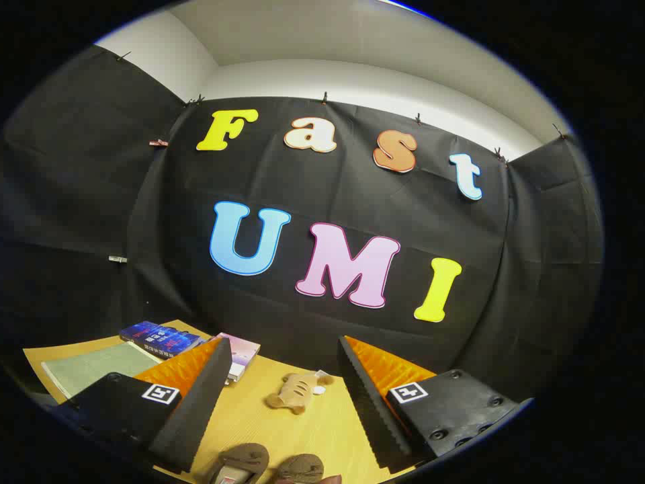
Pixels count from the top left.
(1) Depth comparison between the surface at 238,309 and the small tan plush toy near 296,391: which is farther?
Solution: the surface at 238,309
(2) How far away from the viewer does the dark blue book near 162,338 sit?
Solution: around 519 mm
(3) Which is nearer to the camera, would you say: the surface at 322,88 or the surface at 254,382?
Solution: the surface at 254,382
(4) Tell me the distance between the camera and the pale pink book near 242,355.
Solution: around 564 mm
